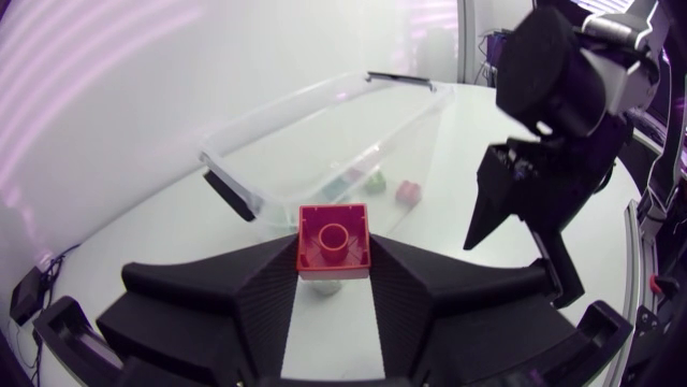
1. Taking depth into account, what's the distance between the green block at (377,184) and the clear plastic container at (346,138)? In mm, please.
Roughly 203 millimeters in a straight line.
